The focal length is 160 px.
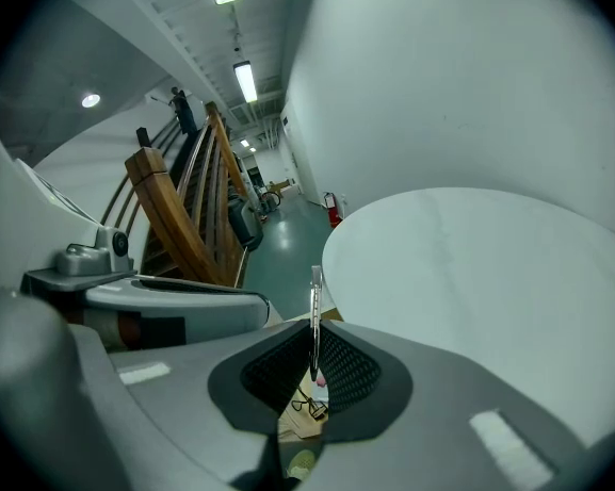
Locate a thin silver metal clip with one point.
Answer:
[316, 293]

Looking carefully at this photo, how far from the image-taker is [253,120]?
3.188m

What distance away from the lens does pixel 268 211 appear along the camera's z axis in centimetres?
371.6

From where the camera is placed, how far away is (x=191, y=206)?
108.6 cm

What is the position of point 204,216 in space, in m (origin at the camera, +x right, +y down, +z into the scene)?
(-0.900, -0.248, 1.267)

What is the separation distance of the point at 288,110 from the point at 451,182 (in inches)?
115.17

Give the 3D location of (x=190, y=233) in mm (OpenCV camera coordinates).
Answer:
(-708, -70, 859)

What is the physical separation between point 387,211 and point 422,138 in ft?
1.534

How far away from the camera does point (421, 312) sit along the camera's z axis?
135mm

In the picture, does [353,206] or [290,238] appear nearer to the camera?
[353,206]

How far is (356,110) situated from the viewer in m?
0.809

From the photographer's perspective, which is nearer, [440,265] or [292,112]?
[440,265]

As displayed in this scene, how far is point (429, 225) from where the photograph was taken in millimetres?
252

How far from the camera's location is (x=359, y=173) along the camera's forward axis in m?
1.136

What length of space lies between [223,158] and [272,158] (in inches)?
75.57

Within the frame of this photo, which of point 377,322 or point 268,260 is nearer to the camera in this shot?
point 377,322

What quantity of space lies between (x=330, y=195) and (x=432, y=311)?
1882mm

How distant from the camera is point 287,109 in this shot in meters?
2.317
